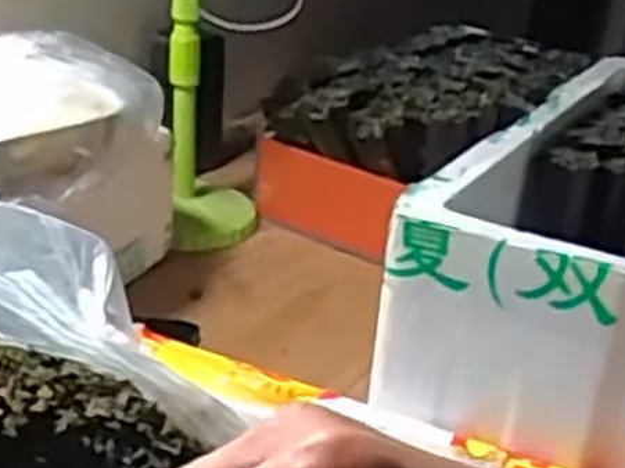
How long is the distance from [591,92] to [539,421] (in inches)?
15.49

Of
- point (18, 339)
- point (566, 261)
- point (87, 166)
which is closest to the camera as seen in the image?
point (18, 339)

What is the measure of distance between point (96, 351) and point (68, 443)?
0.060m

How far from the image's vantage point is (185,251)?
0.877 meters

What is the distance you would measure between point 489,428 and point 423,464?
322 millimetres

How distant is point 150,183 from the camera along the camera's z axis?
2.597ft

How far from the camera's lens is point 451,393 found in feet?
1.849

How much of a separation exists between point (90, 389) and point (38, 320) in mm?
51

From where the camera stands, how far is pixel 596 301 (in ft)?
1.685

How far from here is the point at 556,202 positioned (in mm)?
723

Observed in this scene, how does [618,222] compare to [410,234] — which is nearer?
[410,234]

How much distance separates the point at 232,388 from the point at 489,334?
0.157 meters

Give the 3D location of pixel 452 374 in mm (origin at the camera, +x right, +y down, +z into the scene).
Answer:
(75, 75, 559)

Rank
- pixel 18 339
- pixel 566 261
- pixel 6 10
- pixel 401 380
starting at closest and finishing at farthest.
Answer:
pixel 18 339, pixel 566 261, pixel 401 380, pixel 6 10

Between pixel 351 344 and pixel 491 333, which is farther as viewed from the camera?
pixel 351 344

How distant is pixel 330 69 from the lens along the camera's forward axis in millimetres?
964

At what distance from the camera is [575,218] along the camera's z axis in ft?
2.384

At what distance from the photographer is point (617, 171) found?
2.336 ft

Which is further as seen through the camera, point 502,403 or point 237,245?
point 237,245

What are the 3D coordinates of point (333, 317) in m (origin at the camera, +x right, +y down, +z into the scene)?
(0.016, 0.063, 0.794)

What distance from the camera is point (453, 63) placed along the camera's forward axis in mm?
1001

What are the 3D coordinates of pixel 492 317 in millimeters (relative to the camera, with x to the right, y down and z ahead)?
(93, 43, 540)

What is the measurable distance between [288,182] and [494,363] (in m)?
0.412
